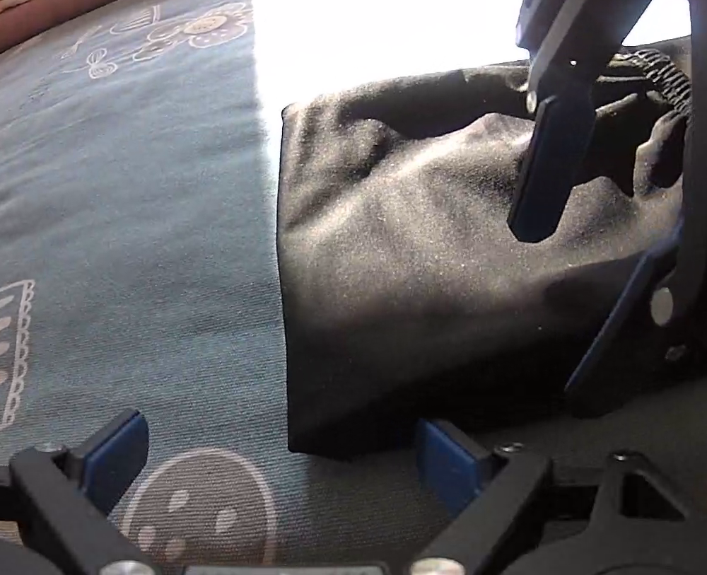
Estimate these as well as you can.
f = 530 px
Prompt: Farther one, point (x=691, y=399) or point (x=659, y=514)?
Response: point (x=691, y=399)

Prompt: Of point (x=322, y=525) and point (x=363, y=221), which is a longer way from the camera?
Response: point (x=363, y=221)

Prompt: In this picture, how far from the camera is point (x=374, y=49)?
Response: ~37.3cm

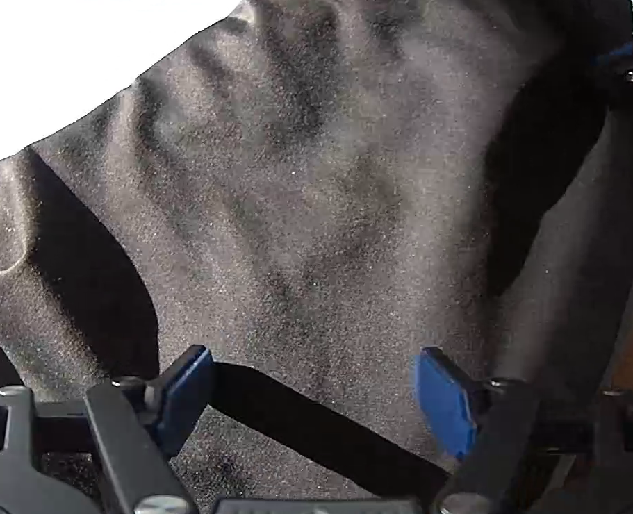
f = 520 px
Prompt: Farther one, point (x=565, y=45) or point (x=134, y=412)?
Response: point (x=565, y=45)

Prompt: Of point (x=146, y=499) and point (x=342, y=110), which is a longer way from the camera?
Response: point (x=342, y=110)

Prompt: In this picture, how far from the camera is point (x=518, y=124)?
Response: ~17.6cm

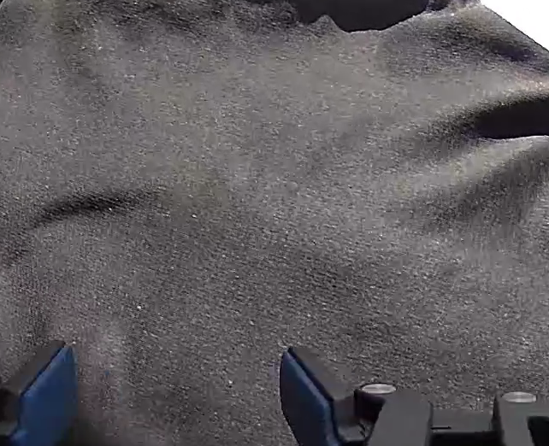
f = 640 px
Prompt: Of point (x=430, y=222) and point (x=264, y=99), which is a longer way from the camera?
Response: point (x=264, y=99)

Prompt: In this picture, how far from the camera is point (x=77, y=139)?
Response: ~26.3cm

